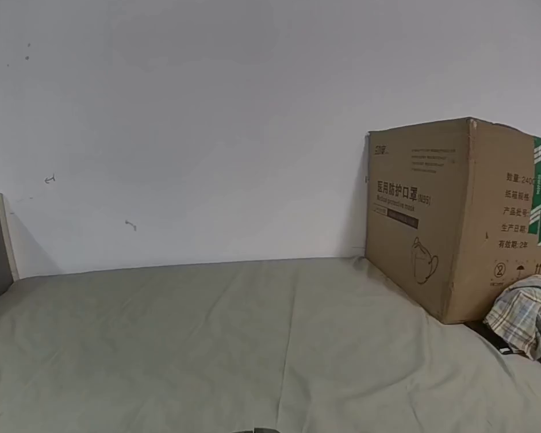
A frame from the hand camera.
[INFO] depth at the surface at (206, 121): 1183 mm
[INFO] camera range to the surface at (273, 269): 1129 mm
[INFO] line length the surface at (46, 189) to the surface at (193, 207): 629 mm
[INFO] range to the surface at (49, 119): 1106 mm
